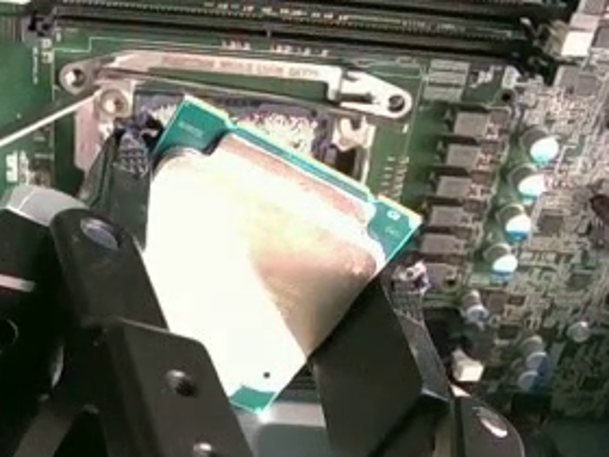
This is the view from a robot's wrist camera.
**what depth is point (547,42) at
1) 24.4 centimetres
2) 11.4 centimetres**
1

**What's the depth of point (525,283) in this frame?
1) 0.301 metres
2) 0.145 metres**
1

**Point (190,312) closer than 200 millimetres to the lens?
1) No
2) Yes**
2

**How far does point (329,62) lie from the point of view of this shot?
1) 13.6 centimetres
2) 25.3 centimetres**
2

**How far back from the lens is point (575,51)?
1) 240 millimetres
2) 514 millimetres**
1

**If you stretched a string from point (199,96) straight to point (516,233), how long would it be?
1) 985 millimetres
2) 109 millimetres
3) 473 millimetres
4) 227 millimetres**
2

